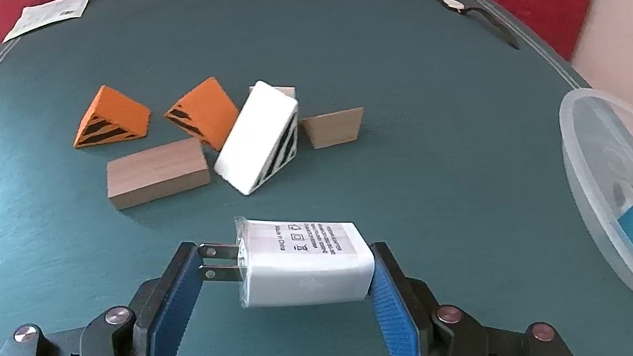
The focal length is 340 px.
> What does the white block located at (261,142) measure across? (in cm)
3.8cm.
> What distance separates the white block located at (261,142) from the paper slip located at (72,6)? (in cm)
42.4cm.
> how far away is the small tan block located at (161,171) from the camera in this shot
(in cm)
17.9cm.
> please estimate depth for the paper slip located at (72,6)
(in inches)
15.3in.
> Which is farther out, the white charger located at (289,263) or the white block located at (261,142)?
The white block.
